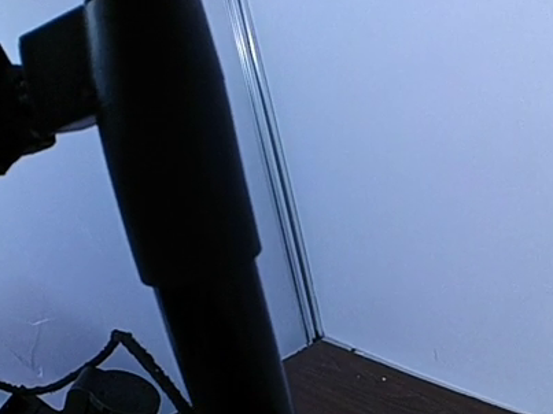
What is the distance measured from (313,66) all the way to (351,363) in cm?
49.0

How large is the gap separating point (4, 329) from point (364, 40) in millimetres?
684

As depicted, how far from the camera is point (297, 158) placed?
0.819 meters

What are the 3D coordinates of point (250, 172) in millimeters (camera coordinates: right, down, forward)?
(-48, -64, 850)

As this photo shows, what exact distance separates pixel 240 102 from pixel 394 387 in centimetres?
55.2

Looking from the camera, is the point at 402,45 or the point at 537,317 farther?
the point at 402,45

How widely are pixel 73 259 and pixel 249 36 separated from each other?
0.497m

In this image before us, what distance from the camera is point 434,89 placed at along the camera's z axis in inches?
21.01

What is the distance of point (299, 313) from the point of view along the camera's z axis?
90.8cm

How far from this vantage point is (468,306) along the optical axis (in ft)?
1.852

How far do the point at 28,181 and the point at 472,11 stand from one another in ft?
2.109

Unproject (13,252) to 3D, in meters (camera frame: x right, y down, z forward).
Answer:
(-0.400, 0.065, 0.627)

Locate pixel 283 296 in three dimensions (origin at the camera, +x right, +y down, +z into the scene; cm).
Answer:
(1.3, 17.4, 88.9)

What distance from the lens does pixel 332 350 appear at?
80.3cm

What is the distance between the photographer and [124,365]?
654 millimetres

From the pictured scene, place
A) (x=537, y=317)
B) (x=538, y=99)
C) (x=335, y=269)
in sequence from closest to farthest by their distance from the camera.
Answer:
(x=538, y=99), (x=537, y=317), (x=335, y=269)

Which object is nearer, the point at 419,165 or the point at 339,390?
the point at 419,165

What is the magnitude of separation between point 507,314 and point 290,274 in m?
0.461

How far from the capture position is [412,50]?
0.545m

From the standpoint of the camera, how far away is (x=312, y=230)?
0.835 m

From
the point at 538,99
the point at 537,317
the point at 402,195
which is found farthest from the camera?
the point at 402,195

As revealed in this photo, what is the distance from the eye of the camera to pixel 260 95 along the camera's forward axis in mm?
841

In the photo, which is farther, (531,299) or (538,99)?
(531,299)
